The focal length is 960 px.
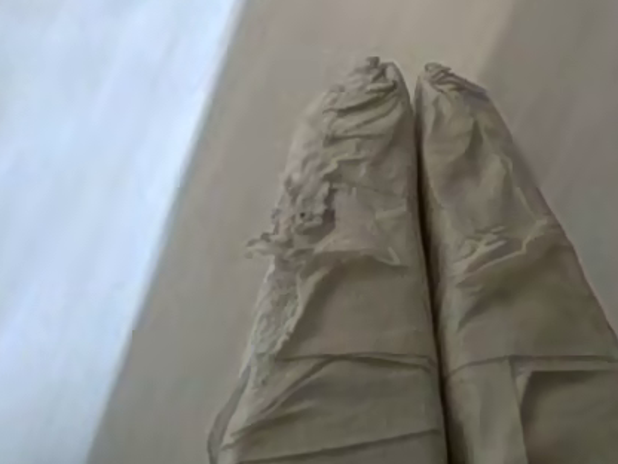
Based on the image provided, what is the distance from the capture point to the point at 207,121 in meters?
0.559

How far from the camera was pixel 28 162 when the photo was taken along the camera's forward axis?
537 millimetres

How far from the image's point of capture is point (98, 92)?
1.725 feet

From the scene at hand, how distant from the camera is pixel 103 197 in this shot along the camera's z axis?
573mm

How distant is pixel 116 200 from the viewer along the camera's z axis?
1.897ft
